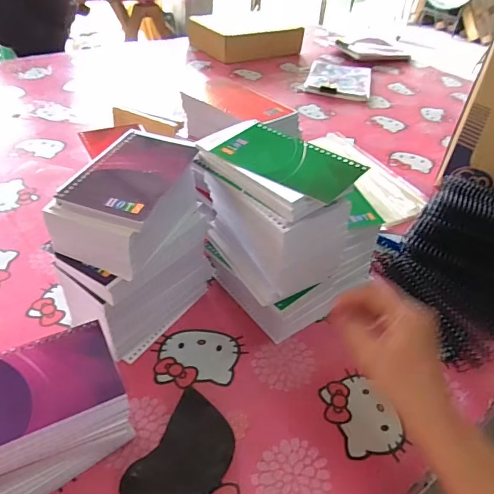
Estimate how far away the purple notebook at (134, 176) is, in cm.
39.8
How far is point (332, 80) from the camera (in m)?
1.126
